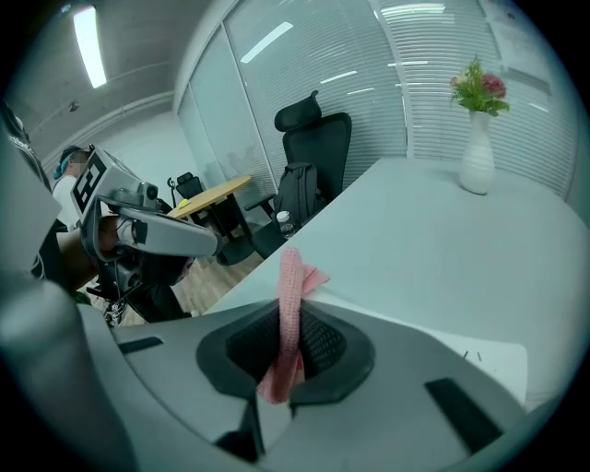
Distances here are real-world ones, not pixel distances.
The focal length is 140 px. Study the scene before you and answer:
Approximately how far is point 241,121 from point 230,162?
0.648 meters

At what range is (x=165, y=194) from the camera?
2.363 metres

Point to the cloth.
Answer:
[291,273]

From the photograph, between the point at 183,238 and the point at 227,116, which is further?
the point at 227,116

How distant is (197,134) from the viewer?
70.91 inches

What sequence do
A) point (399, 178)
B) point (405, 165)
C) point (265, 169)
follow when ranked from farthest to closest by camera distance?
point (265, 169), point (405, 165), point (399, 178)

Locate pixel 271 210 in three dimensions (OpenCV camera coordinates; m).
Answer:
(-0.152, -0.156, 1.022)

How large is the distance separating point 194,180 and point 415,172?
348.7cm

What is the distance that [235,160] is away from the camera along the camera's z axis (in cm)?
157.9

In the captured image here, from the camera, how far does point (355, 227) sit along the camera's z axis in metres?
0.236

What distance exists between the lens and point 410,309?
0.103m

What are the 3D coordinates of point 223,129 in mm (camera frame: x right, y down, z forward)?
(-827, -1238, 1360)

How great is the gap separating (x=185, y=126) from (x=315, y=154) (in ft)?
9.771

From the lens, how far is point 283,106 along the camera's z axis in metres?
0.819

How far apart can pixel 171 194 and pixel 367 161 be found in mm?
3499

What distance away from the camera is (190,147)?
230.8 centimetres

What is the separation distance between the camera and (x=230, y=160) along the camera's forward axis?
1654mm

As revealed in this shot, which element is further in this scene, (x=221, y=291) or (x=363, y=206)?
(x=221, y=291)
